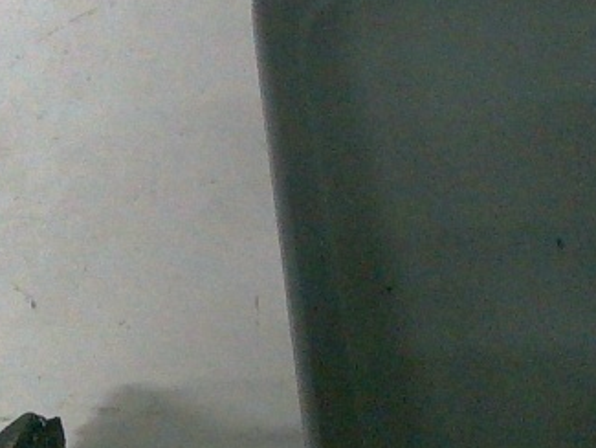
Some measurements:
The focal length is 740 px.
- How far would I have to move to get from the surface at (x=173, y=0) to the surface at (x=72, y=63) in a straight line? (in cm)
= 2.5
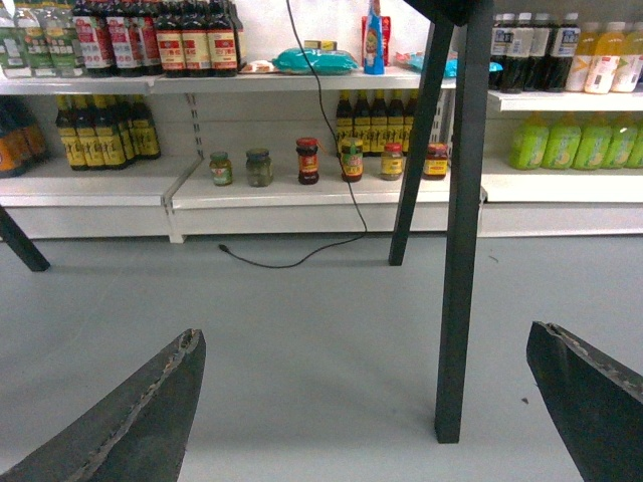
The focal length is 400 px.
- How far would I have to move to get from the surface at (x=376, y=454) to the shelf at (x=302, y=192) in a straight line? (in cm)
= 78.6
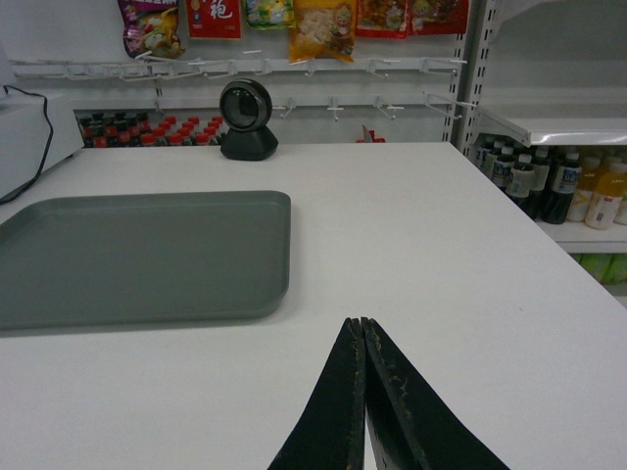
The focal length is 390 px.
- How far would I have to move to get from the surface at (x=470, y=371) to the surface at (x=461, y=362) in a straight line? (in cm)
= 1.0
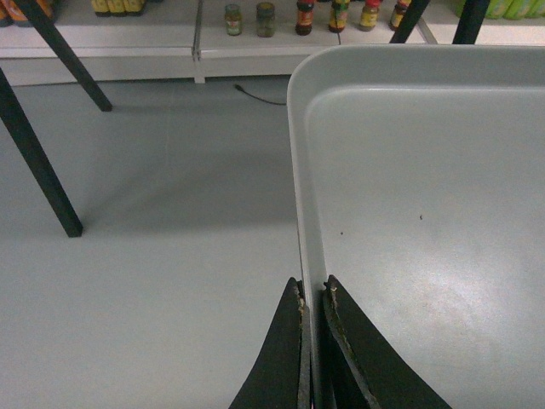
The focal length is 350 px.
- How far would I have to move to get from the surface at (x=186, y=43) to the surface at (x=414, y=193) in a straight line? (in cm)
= 139.8
